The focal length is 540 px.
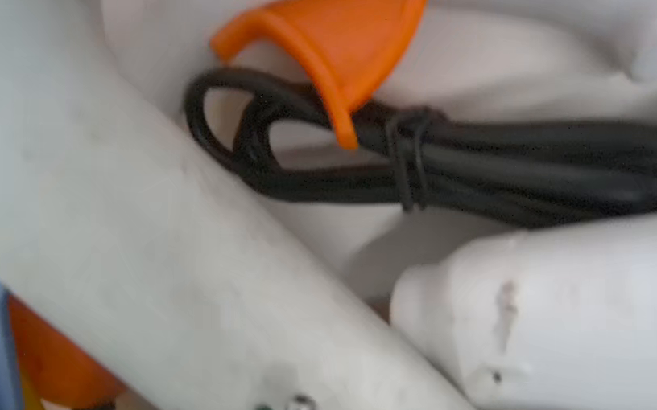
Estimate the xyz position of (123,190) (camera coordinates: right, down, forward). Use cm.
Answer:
(-2.7, -0.2, 7.1)

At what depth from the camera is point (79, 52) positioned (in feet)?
0.232

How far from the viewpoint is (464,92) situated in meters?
0.117

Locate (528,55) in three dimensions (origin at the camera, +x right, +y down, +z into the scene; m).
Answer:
(0.038, -0.026, 0.114)

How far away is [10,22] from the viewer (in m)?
0.066

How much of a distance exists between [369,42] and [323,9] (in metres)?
0.010

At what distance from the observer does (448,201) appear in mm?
97

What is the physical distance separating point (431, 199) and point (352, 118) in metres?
0.021

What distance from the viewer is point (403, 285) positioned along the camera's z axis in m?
0.099

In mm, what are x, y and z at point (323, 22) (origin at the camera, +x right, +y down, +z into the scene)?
(-1, -29, 103)

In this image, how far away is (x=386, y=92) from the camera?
0.401 ft

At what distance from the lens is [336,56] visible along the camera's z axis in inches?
4.02

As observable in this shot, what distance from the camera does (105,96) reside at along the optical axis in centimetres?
7.2

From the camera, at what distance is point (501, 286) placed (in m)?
0.085
